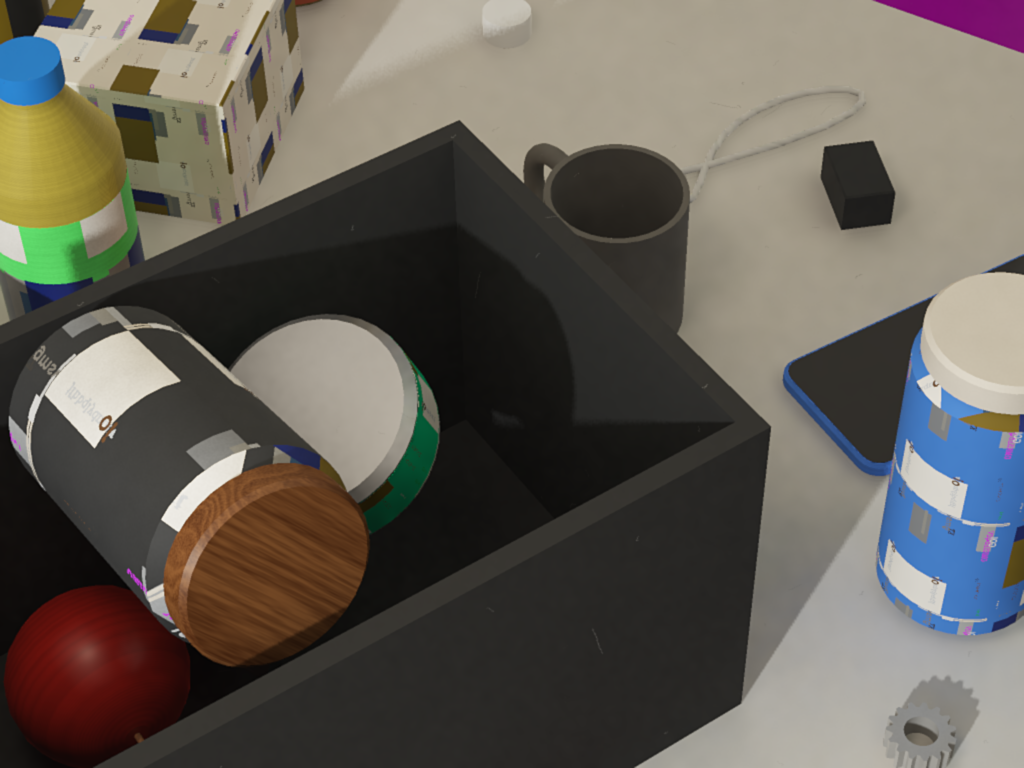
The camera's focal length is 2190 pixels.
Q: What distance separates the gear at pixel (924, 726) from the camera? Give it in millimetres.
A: It's roughly 874 mm from the lens.
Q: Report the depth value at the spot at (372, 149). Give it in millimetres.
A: Roughly 1123 mm.
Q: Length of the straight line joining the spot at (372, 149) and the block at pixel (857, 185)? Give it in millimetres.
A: Best guess: 248 mm.
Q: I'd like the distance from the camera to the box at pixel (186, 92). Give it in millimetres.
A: It's about 1033 mm away.
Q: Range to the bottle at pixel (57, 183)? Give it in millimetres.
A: About 931 mm from the camera.
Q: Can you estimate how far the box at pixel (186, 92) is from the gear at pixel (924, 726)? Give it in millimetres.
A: Approximately 450 mm.
